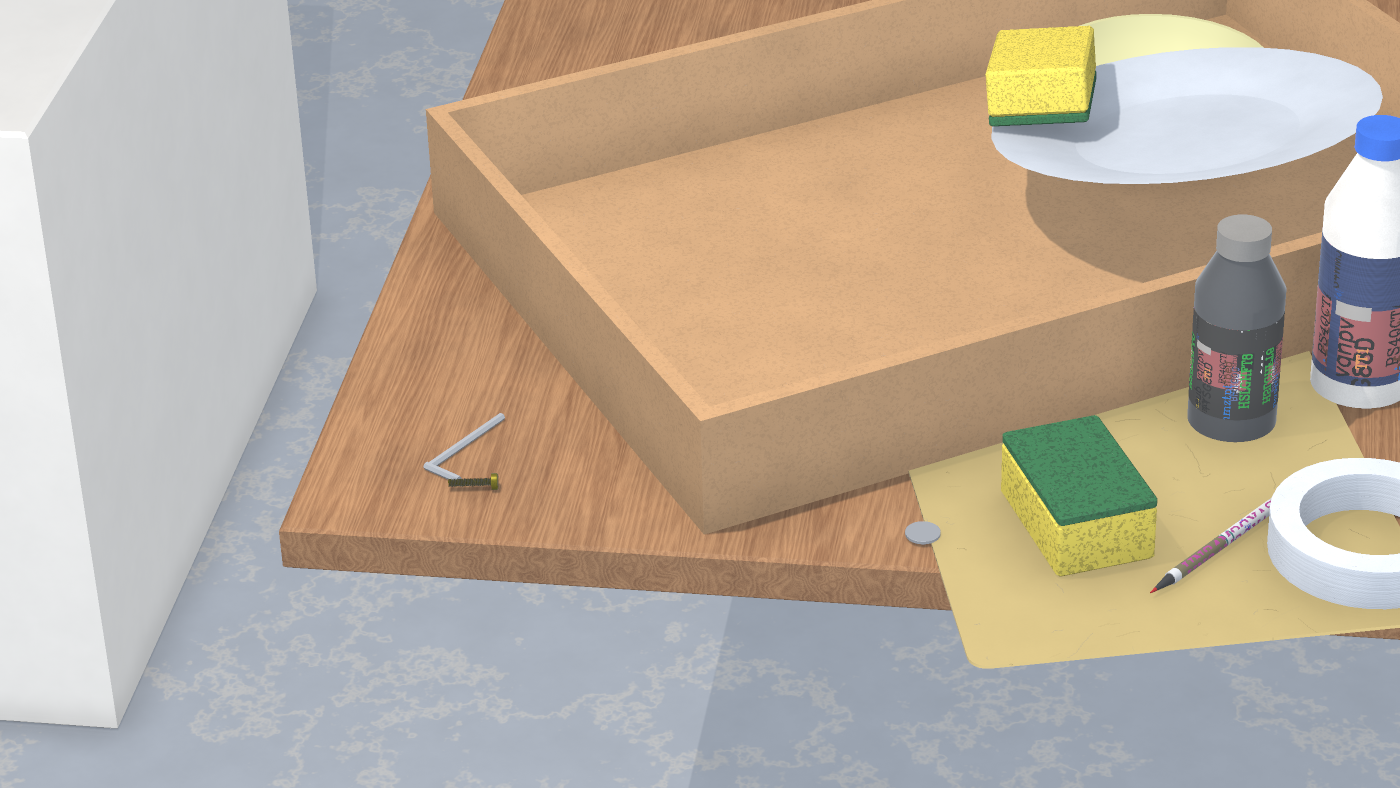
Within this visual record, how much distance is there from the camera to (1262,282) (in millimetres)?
1906

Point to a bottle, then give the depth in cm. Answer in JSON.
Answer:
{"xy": [1361, 275], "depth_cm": 193.3}

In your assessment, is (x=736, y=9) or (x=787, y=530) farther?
(x=736, y=9)

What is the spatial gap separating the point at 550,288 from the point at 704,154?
25.7 cm

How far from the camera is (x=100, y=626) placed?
3192mm

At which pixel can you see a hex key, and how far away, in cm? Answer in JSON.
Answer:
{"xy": [458, 447], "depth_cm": 196.9}

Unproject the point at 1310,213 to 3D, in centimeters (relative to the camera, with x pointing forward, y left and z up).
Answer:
(216.4, -38.4, 11.3)

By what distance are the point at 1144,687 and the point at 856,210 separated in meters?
1.204

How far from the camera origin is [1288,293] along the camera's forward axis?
2002 millimetres

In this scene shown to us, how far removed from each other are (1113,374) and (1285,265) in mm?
121

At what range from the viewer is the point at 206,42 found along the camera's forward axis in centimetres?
342.1

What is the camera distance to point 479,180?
209.7 cm

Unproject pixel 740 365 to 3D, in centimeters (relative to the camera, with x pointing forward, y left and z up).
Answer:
(203.4, -2.4, 1.7)

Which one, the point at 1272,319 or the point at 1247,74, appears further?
the point at 1247,74

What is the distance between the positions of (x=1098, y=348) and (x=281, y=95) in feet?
6.259

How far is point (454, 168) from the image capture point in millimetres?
2137

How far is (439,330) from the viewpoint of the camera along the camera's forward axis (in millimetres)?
2081

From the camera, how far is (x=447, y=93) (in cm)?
431.5

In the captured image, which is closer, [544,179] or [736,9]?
[544,179]
